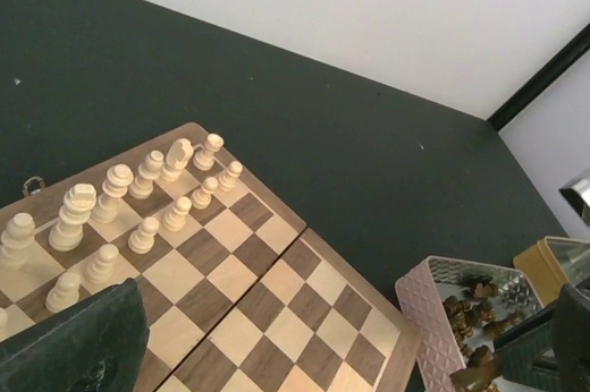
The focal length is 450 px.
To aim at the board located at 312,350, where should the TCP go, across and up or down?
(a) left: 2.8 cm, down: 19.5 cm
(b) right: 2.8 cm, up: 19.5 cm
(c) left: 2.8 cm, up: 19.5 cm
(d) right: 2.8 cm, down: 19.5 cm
a
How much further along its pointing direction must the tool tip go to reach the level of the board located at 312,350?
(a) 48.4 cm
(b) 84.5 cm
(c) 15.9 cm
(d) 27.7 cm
c
